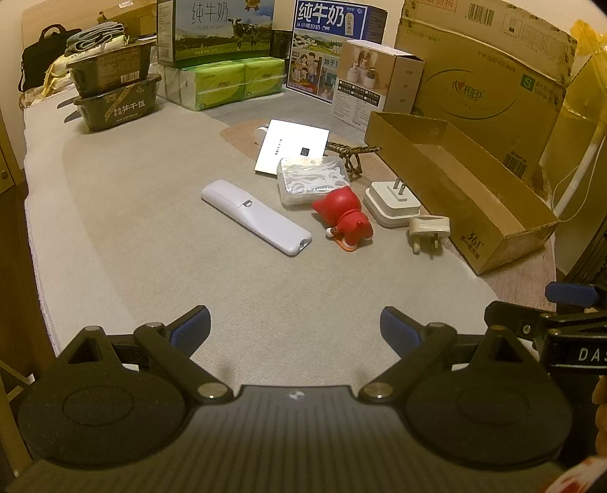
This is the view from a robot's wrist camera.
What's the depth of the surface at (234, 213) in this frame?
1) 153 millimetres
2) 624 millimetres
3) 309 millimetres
3)
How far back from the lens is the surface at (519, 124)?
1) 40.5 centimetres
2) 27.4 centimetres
1)
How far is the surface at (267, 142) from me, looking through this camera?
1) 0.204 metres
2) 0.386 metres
2)
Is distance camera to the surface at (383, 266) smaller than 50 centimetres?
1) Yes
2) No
1)
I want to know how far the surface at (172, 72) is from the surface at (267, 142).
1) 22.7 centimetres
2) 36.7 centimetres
2)
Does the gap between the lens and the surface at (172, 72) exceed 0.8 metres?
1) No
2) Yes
1)
